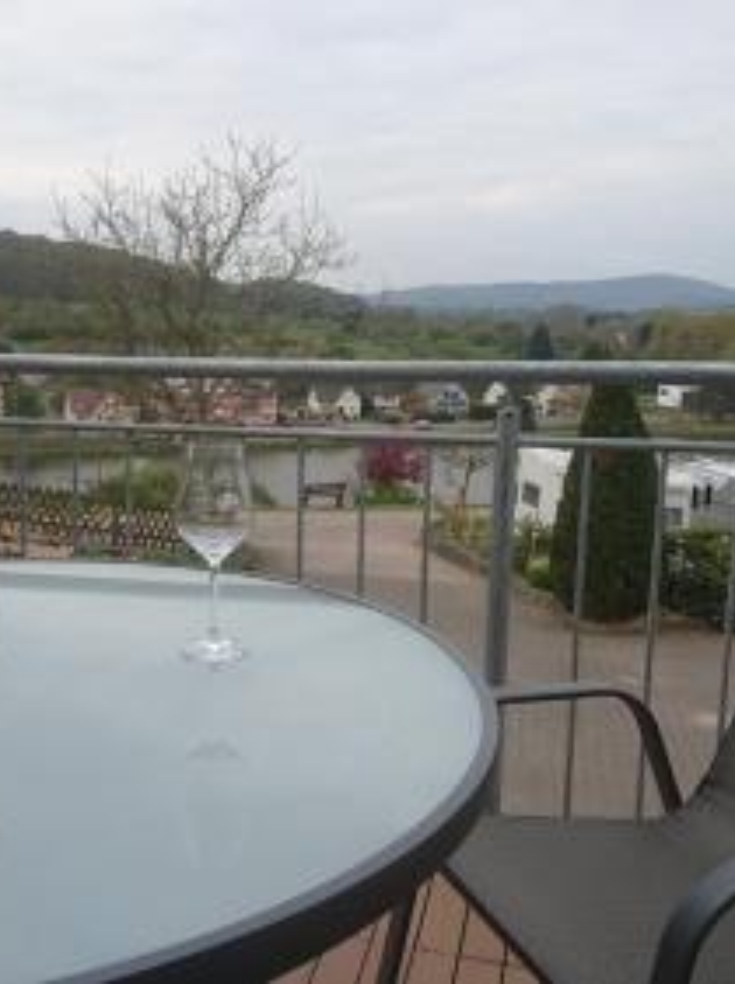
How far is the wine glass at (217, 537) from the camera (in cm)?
147.6
